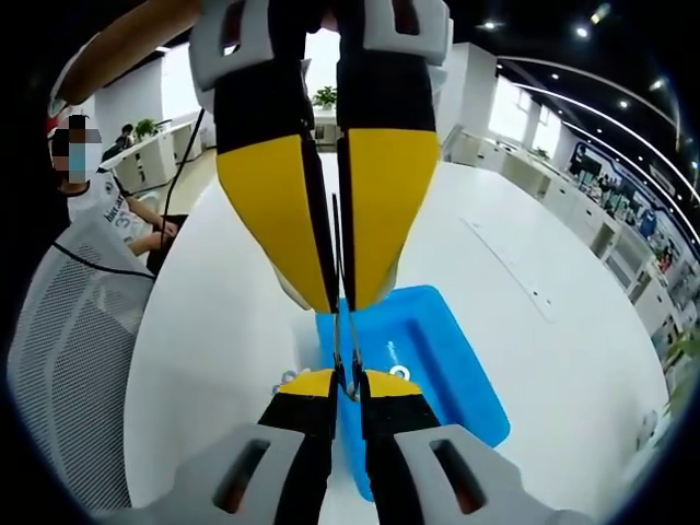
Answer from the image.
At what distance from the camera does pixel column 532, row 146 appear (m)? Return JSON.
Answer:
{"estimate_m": 3.413}
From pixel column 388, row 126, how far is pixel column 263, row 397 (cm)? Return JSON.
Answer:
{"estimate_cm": 21.5}
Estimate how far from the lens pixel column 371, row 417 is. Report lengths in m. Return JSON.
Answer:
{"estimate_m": 0.068}
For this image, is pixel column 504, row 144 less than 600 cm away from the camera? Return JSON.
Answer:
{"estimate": true}
